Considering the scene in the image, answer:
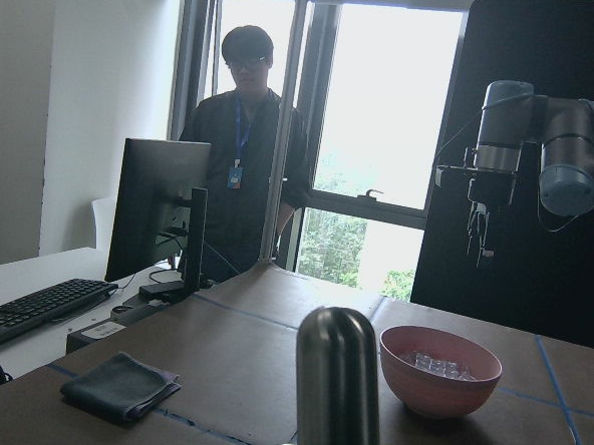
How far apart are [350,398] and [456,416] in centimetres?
66.7

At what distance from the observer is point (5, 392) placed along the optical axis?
2.103 ft

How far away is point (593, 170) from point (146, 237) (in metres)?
0.932

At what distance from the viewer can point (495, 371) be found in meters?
0.758

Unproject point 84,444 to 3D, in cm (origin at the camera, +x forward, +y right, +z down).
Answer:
(56.5, -25.6, 26.8)

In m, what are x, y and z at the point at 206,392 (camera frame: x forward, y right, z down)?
(0.714, -0.138, 0.260)

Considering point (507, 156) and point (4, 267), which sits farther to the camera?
point (4, 267)

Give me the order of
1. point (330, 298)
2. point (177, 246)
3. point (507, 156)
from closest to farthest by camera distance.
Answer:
point (507, 156), point (330, 298), point (177, 246)

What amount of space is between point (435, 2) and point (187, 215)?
1.701 metres

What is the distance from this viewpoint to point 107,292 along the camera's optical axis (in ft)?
4.212

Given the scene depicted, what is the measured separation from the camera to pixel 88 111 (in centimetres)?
232.7

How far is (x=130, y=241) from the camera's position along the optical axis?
1074 mm

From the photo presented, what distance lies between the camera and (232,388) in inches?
29.04

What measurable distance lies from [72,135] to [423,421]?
212.3cm

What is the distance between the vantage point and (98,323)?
3.188 feet

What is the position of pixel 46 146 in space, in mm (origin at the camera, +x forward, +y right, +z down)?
(2126, -1129, -342)

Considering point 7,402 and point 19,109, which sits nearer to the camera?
point 7,402

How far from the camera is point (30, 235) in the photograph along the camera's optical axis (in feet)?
7.246

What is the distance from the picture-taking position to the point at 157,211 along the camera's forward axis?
1.160 m

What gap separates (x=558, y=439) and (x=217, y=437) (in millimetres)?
532

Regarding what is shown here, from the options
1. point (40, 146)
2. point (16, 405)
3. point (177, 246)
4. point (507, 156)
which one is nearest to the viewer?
point (16, 405)

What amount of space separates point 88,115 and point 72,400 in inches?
78.64

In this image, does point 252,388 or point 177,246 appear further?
point 177,246
